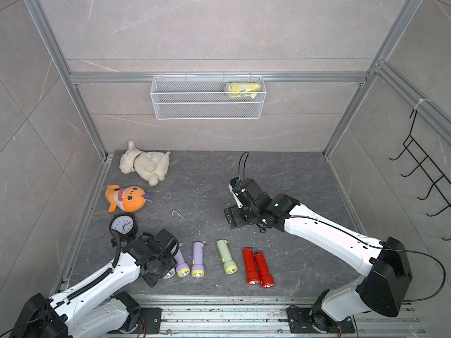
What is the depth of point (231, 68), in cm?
92.3
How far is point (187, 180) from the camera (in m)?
1.117
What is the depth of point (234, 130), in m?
1.166
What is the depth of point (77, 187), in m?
1.034
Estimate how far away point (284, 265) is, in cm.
86.6
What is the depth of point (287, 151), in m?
1.237
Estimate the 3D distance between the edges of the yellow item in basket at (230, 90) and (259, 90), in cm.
10.9
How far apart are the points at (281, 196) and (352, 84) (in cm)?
72.2
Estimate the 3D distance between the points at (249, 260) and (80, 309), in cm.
58.2
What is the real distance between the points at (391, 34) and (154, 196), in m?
1.088
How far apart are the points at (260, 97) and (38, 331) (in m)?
0.921
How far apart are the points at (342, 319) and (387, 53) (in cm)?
90.9
